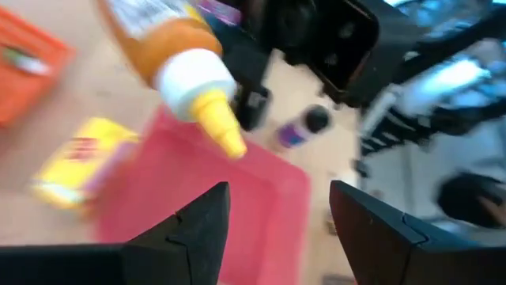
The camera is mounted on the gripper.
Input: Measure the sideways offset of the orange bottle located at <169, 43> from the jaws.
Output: left: 4.3 cm
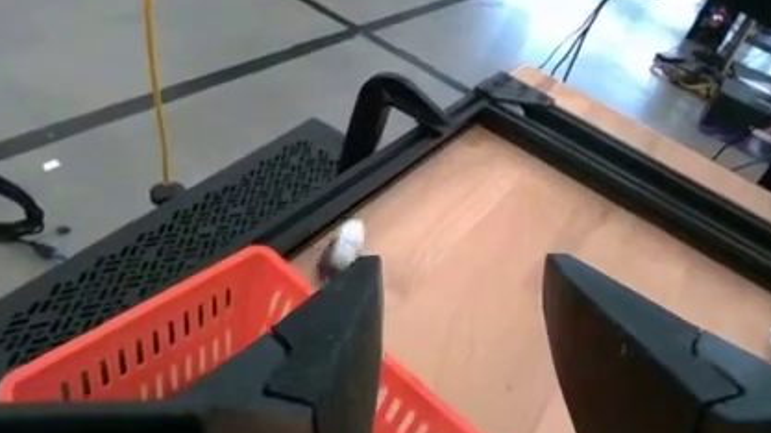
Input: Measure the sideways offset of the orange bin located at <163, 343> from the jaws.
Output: left: 10.5 cm
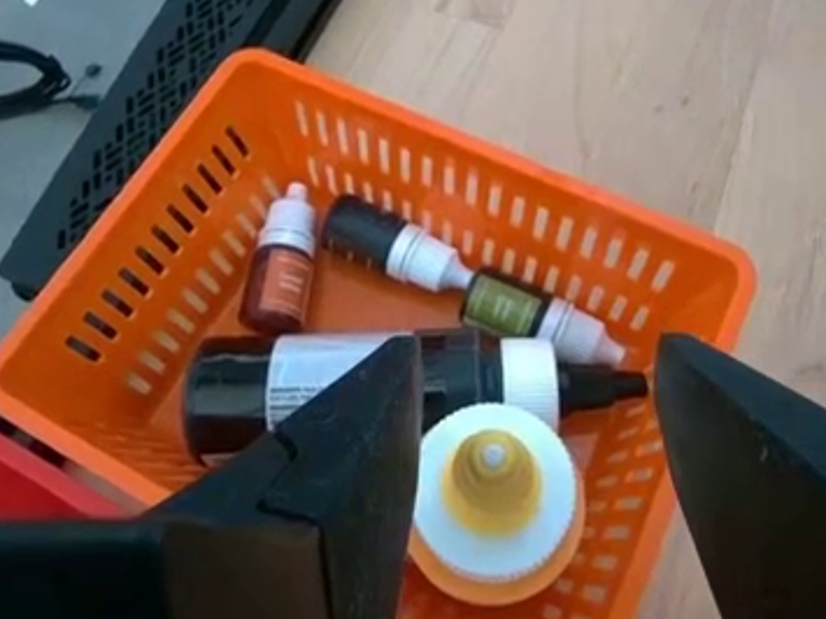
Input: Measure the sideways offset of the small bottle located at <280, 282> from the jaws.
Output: left: 6.4 cm
